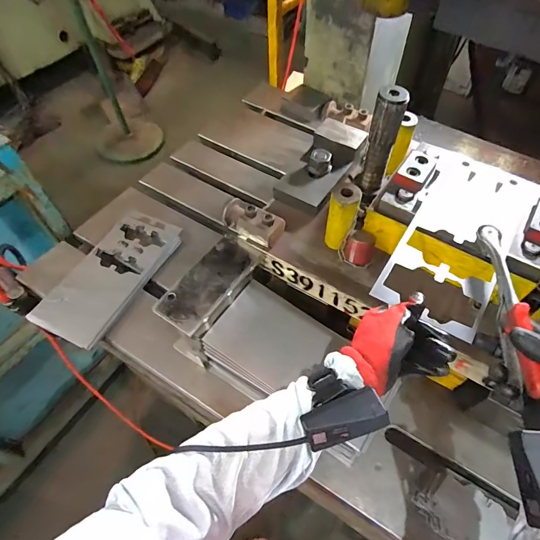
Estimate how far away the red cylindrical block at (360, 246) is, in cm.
51.9
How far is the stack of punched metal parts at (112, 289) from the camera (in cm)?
64.8
